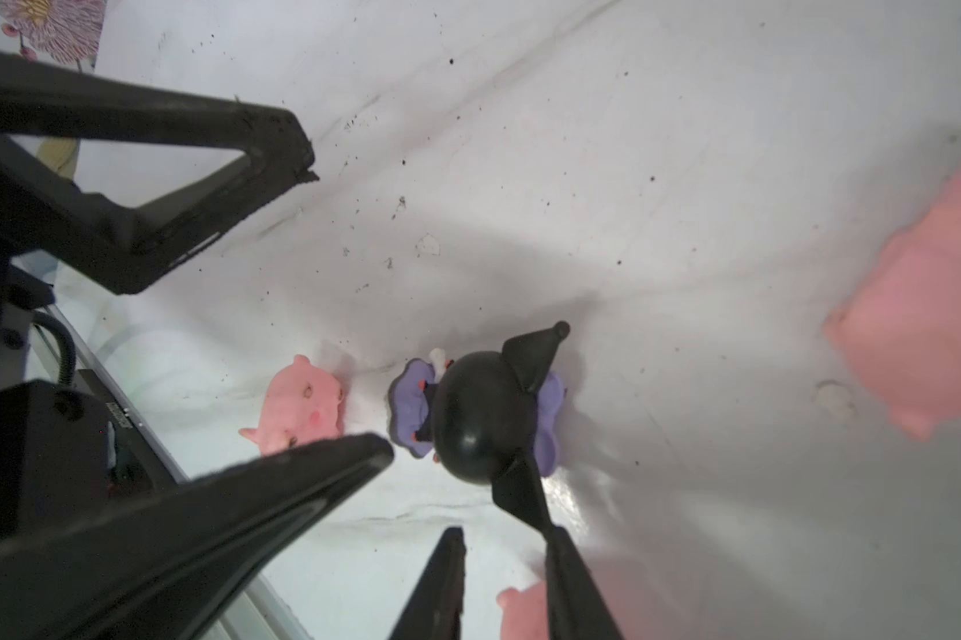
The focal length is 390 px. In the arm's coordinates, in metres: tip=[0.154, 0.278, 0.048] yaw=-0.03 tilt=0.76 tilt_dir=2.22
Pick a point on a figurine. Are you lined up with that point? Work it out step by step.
Figurine: at (478, 406)
Going straight down, the gripper lands at: (556, 501)
Offset right in the picture: about -0.010 m
Offset up in the picture: about 0.031 m
Picture right, in the arm's axes = (cos(yaw), sin(yaw)) = (cos(-0.03), sin(-0.03)) = (1.000, -0.030)
Picture up, in the arm's axes = (-sin(yaw), cos(yaw)) = (0.030, 1.000)
Move = offset right * picture right + offset up * picture up = -0.010 * (1.000, -0.030) + 0.031 * (0.030, 1.000) = (-0.009, 0.031) m
Goal = tip + move = (0.154, 0.278) + (-0.009, 0.031) = (0.145, 0.309) m
Length of the move = sqrt((-0.009)^2 + 0.031^2) = 0.032 m
Lined up (within 0.02 m)? 0.032 >= 0.02, so no
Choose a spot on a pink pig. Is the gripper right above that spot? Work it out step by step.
Pink pig: at (954, 315)
Going straight down, the gripper lands at: (556, 501)
Offset right in the picture: about 0.084 m
Offset up in the picture: about 0.049 m
Picture right, in the arm's axes = (cos(yaw), sin(yaw)) = (cos(-0.03), sin(-0.03)) = (1.000, -0.030)
Picture up, in the arm's axes = (-sin(yaw), cos(yaw)) = (0.030, 1.000)
Move = offset right * picture right + offset up * picture up = 0.084 * (1.000, -0.030) + 0.049 * (0.030, 1.000) = (0.085, 0.046) m
Goal = tip + move = (0.154, 0.278) + (0.085, 0.046) = (0.239, 0.324) m
Length of the move = sqrt(0.085^2 + 0.046^2) = 0.097 m
Lined up (within 0.02 m)? 0.097 >= 0.02, so no
